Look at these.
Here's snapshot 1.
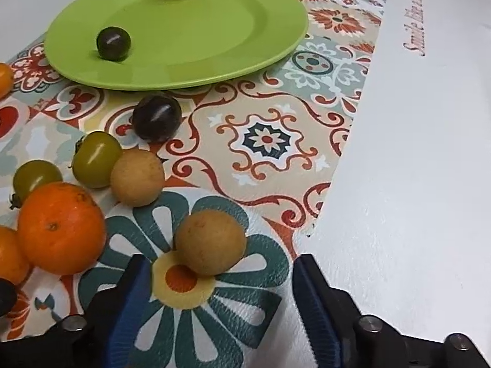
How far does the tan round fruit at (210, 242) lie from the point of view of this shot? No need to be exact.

0.12 m

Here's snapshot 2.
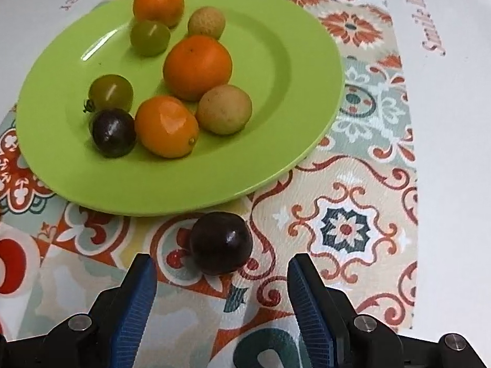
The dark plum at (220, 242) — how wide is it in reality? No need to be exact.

0.03 m

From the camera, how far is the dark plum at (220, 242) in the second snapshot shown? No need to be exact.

0.13 m

